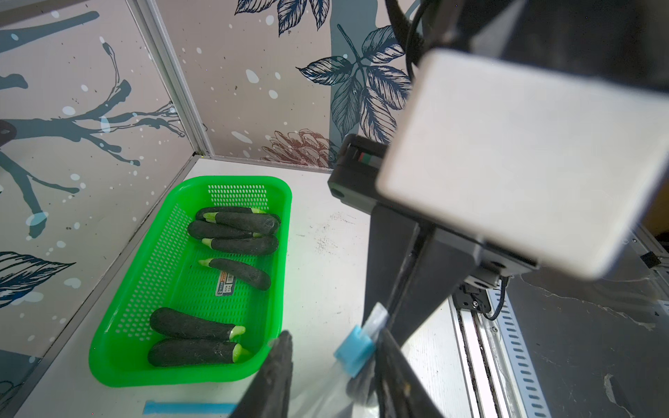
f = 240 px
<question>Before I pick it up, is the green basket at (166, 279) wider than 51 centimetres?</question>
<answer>no</answer>
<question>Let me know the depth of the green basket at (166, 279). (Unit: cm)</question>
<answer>In this image, the depth of the green basket at (166, 279) is roughly 45.7 centimetres.</answer>
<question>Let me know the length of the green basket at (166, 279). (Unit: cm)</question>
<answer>A ruler laid along the green basket at (166, 279) would read about 37.9 centimetres.</answer>
